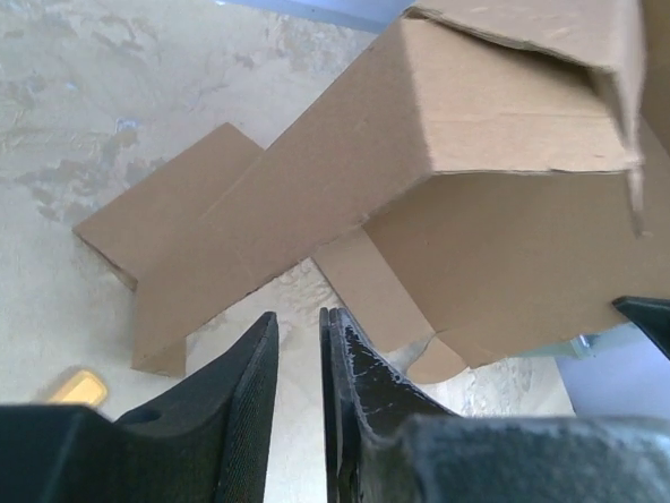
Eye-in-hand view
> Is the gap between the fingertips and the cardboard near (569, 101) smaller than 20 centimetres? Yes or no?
Yes.
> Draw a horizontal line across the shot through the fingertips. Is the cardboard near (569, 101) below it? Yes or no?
No.
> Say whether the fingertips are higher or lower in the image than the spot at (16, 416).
Higher.
